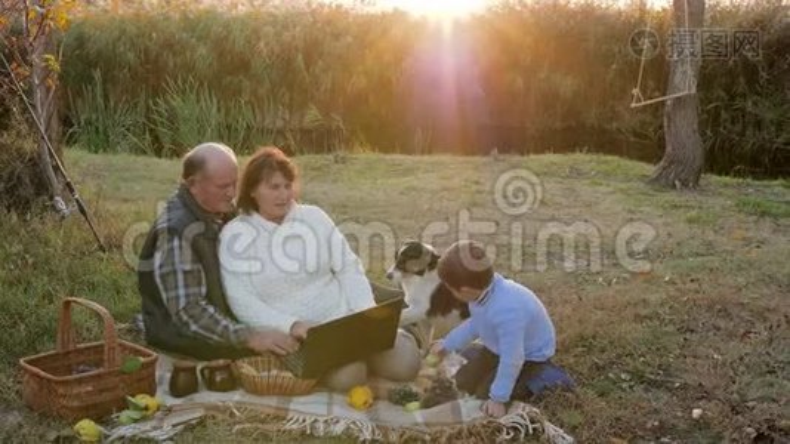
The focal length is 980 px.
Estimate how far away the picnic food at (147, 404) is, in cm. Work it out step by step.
Edge pixels: (137, 394), (157, 411)
Physical size ≈ 11.4 cm
Size in pixels = √((157 - 137)² + (411 - 394)²) = 26 px
Distance = focal length · physical size / size in pixels = 980 · 11.4 / 26 = 429.7 cm
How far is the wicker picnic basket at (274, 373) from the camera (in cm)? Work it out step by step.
Edge pixels: (236, 377), (317, 380)
Physical size ≈ 36.7 cm
Size in pixels = √((317 - 236)² + (380 - 377)²) = 81 px
Distance = focal length · physical size / size in pixels = 980 · 36.7 / 81 = 444.0 cm
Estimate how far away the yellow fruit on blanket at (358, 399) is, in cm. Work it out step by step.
Edge pixels: (346, 397), (374, 397)
Physical size ≈ 12.2 cm
Size in pixels = 374 - 346 = 28 px
Distance = focal length · physical size / size in pixels = 980 · 12.2 / 28 = 427.0 cm
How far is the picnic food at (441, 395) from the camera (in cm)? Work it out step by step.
Edge pixels: (420, 403), (457, 391)
Physical size ≈ 17.7 cm
Size in pixels = √((457 - 420)² + (403 - 391)²) = 39 px
Distance = focal length · physical size / size in pixels = 980 · 17.7 / 39 = 444.8 cm
